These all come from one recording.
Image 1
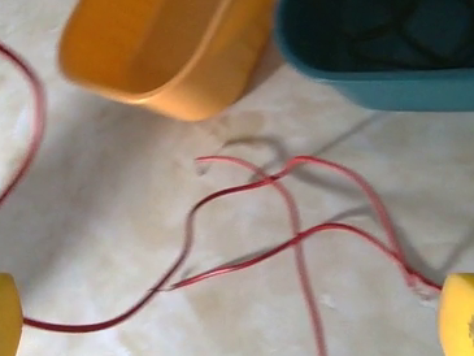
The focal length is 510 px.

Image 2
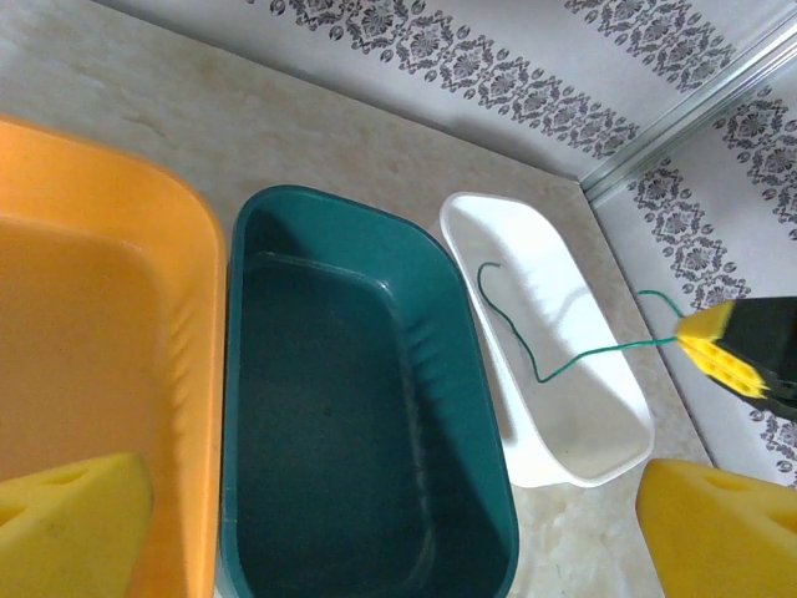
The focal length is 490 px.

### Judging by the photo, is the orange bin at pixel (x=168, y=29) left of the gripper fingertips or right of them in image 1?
left

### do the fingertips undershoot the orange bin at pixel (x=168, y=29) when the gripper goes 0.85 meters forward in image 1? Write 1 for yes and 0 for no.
0

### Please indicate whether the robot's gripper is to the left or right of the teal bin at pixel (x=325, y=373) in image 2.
right

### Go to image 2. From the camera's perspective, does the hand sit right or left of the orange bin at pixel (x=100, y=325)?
right

